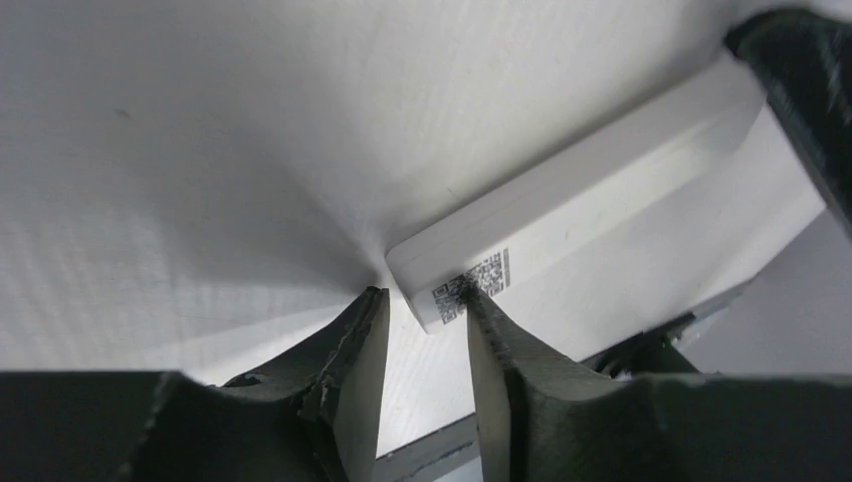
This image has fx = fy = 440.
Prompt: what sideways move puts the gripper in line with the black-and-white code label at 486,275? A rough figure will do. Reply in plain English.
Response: It comes to 0.02 m right.

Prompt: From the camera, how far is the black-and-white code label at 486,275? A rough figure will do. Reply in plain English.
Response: It's about 0.14 m away.

